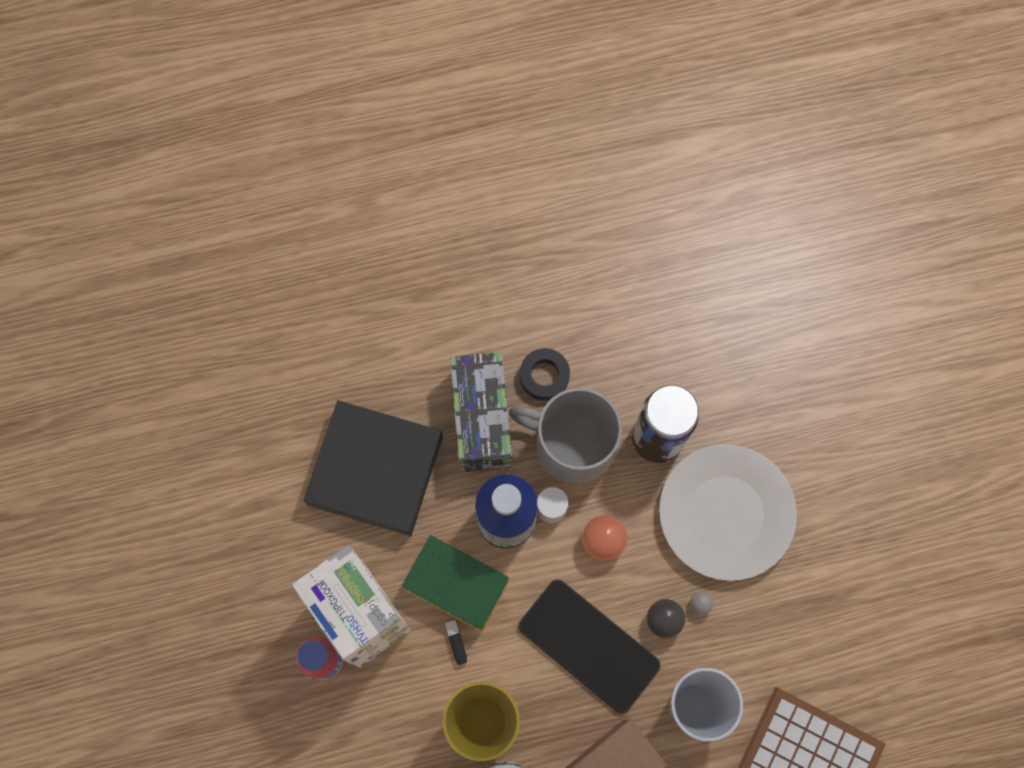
Straight-line distance, the cup located at [707, 704] to the box located at [481, 412]: 1.3 ft.
The photo places the mug located at [574, 434] at a depth of 5.0 ft.
In camera coordinates, the spot at pixel [512, 230] has a depth of 5.2 ft.
